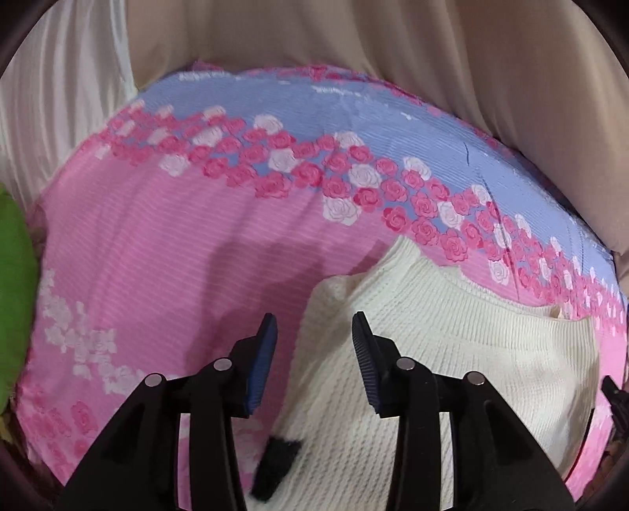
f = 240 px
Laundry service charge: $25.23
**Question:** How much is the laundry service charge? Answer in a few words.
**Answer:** It is $25.23

**Question:** Work out how far the surface at (339, 366) is from the camera's viewpoint. No need to be exact. Use a full sentence.
**Answer:** The distance between the lens and the surface at (339, 366) is 0.14 m.

**Question:** What's the depth to the pink rose bedspread @ (157, 244)? No need to be exact. Use a full sentence.
**Answer:** Relative to the camera, the pink rose bedspread @ (157, 244) sits at a depth of 0.19 m.

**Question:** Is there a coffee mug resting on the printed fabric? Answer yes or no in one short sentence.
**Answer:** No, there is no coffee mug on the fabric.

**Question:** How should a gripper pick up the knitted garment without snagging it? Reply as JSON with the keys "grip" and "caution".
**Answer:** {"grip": "pinch a thick fold of the knit gently", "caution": "avoid pulling on single loops of yarn"}

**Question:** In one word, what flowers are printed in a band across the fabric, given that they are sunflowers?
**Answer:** Roses

**Question:** Depth estimate for the surface at (272, 333), please. No need to be exact. Tell me briefly.
**Answer:** The surface at (272, 333) is at a depth of 0.11 m.

